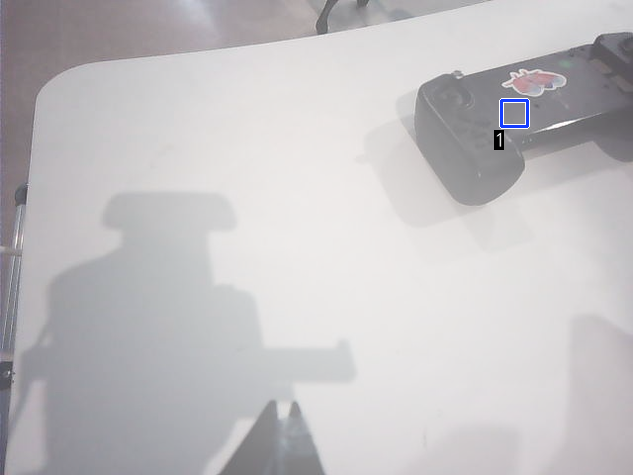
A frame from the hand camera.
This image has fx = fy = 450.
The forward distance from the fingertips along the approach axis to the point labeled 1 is 0.28 m.
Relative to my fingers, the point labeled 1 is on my right.
